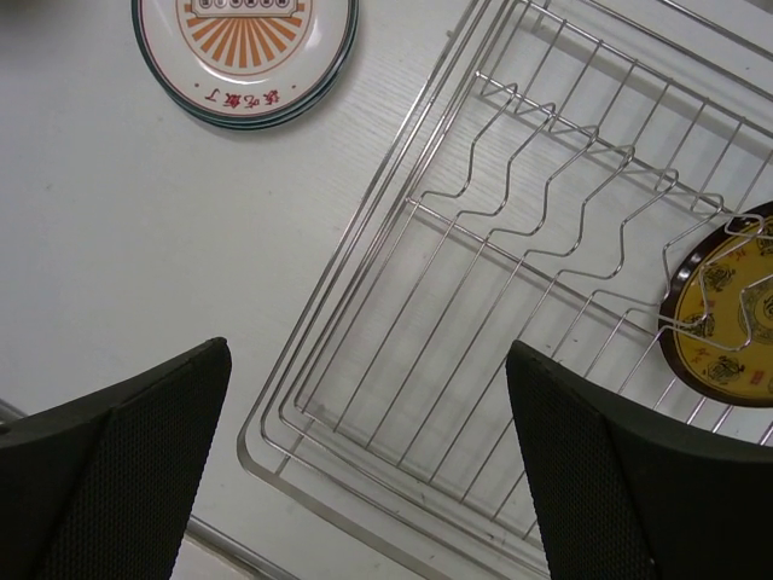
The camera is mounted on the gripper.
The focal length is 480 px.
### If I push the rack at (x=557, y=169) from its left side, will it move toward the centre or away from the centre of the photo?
away from the centre

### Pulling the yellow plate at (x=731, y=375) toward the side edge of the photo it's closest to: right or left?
right

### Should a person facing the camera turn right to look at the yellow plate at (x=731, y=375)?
no

